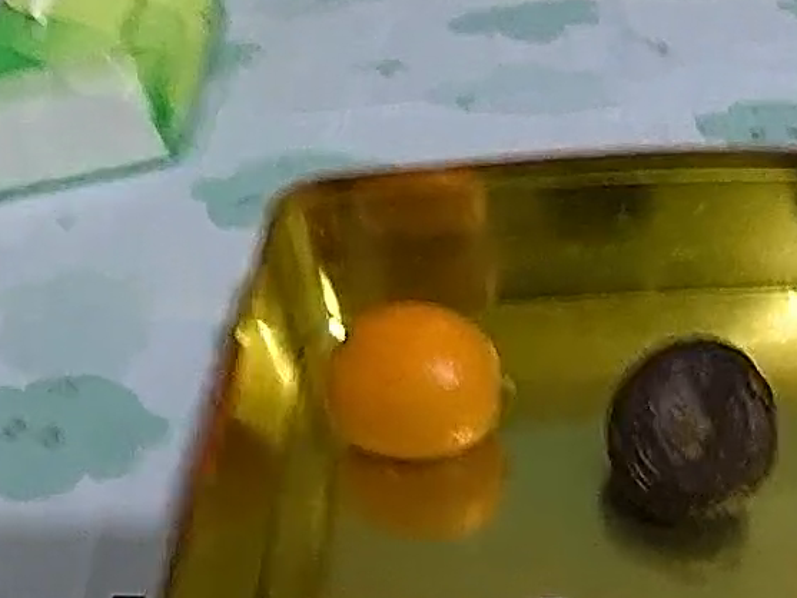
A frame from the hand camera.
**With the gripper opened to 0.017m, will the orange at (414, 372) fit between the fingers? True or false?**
False

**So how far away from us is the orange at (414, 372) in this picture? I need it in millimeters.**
191mm

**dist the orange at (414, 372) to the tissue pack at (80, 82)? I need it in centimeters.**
19.3cm

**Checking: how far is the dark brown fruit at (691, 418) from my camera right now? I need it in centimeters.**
17.3cm

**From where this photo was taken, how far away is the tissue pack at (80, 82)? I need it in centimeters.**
30.4cm

